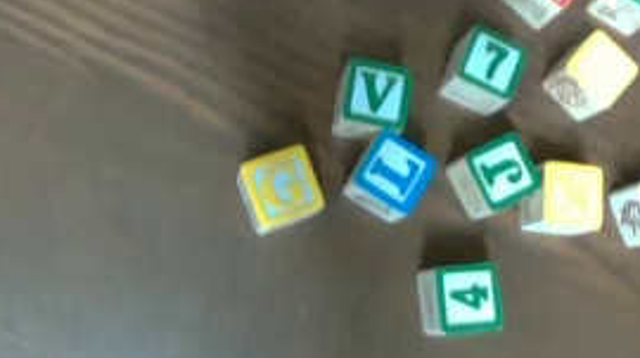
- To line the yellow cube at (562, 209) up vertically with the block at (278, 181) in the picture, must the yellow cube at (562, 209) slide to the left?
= yes
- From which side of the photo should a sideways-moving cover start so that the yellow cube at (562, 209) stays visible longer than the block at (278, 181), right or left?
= left
